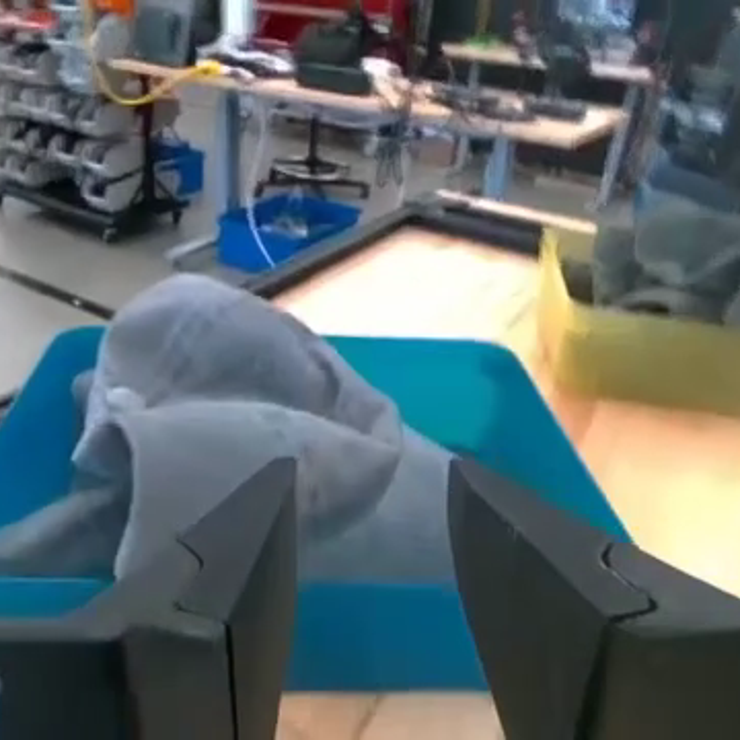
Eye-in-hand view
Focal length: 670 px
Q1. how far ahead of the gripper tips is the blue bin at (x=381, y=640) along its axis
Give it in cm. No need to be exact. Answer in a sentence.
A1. In the pointing direction, the distance still to close between the jaws and the blue bin at (x=381, y=640) is 10 cm.

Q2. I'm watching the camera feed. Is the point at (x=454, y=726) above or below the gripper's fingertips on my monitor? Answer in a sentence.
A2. In the photo, the point at (x=454, y=726) is below the gripper's fingertips.

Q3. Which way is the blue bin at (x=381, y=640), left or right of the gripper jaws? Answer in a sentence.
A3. Compared with the jaws, the blue bin at (x=381, y=640) is off to the right.

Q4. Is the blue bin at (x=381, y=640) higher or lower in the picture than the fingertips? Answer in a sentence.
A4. The blue bin at (x=381, y=640) is lower in the picture.

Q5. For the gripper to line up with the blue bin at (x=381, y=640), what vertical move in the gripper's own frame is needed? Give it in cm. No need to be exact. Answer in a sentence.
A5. In the end effector's frame, the blue bin at (x=381, y=640)'s up/down displacement from the approach line is 12 cm down.

